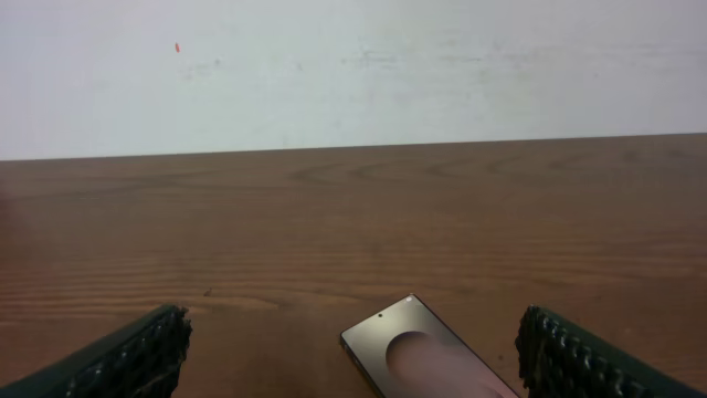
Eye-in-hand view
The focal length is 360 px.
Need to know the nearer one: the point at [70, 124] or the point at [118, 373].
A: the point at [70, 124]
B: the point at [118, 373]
B
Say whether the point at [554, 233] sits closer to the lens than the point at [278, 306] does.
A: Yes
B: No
B
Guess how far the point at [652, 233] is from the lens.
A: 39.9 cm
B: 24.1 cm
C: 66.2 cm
A
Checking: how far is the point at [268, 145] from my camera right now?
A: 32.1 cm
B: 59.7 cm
B
